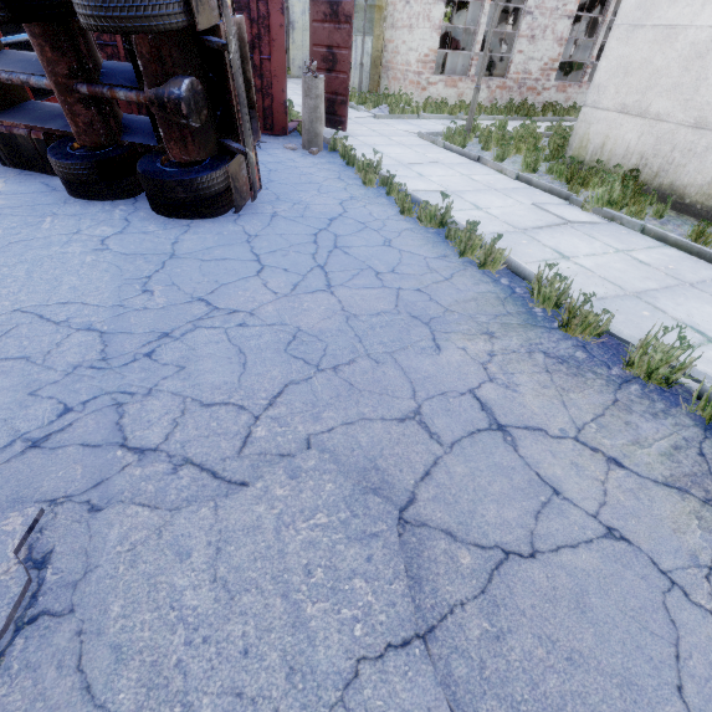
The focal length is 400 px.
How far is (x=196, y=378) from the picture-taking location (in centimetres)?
306

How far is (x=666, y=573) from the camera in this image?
2.16 metres

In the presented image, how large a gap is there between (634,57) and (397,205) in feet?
18.8

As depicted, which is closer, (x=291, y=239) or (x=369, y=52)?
(x=291, y=239)

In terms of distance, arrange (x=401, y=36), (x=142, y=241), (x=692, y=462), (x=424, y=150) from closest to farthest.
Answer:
(x=692, y=462) < (x=142, y=241) < (x=424, y=150) < (x=401, y=36)

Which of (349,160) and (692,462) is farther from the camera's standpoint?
(349,160)

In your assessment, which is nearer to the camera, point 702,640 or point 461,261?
point 702,640

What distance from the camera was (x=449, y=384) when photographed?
3.25 metres

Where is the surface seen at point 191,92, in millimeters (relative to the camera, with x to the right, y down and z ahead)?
(-1994, -3179, 4892)

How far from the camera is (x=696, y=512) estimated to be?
2483 mm

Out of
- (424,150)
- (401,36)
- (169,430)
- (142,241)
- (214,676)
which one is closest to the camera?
(214,676)

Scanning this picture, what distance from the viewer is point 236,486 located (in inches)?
92.2

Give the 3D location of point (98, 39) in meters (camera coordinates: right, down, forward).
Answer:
(-6.27, -7.68, 9.80)

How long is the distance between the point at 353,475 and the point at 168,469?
3.76 feet

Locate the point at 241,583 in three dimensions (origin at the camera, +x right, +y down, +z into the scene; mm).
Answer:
(-555, 1105, 1866)

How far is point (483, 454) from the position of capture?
8.87 feet

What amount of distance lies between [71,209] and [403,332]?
16.9 ft

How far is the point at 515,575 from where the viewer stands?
2069 millimetres

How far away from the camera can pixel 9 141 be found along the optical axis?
6462mm

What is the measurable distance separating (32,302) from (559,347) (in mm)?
4996

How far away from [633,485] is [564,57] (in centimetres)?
2453

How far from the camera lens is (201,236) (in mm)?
5188

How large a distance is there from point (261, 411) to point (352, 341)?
115 centimetres
